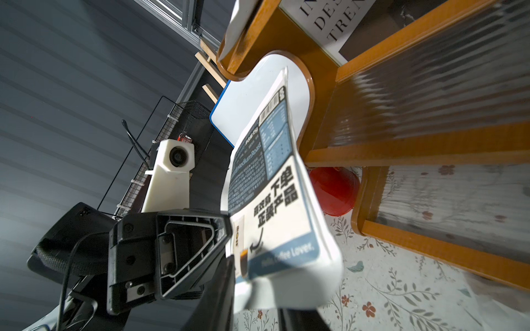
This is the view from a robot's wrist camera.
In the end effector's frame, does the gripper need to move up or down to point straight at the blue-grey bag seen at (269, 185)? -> Up.
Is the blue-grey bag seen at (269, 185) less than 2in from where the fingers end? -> Yes.
